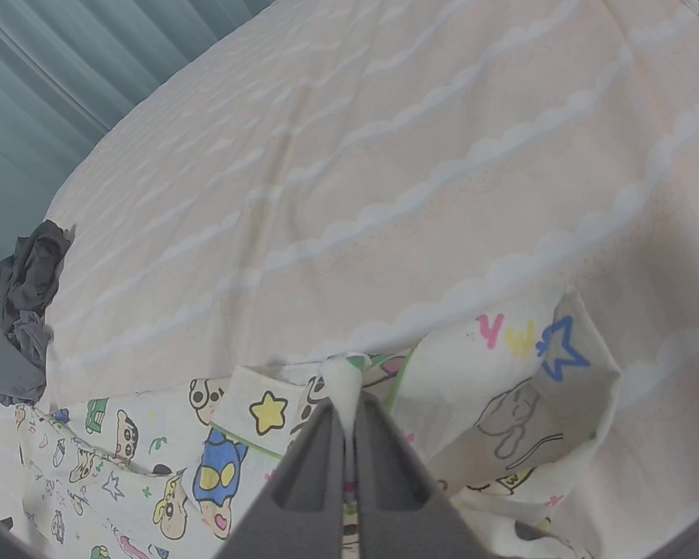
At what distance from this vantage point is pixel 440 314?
0.15m

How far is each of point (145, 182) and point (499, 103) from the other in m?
0.53

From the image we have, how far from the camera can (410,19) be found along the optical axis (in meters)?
0.23

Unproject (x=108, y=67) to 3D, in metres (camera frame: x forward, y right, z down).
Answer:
(0.930, -1.151, -0.972)

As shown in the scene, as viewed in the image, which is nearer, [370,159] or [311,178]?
[370,159]

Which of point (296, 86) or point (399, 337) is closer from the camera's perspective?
point (399, 337)

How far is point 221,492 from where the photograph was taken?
124 millimetres

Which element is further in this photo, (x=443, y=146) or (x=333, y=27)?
(x=333, y=27)

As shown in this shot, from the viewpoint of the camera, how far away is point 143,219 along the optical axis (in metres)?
0.36

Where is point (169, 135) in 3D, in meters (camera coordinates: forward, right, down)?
(0.484, -0.357, -0.278)

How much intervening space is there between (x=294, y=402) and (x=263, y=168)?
218 millimetres

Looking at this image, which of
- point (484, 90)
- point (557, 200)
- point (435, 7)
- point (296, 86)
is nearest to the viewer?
point (557, 200)

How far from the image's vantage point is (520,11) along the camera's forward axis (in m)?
0.17

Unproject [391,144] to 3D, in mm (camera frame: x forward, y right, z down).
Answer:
(210, 33, -102)

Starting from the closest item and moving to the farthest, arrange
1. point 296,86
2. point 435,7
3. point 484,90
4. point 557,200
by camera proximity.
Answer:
1. point 557,200
2. point 484,90
3. point 435,7
4. point 296,86

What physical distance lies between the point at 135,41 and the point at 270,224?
1.52 meters

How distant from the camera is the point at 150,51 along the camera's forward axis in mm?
960

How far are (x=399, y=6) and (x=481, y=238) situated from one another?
0.29 meters

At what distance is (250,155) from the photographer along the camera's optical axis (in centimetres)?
29.6

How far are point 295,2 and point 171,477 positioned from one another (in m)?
0.97

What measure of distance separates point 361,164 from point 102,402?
326 millimetres

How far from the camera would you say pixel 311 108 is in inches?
11.02

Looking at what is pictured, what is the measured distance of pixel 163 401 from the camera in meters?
0.19
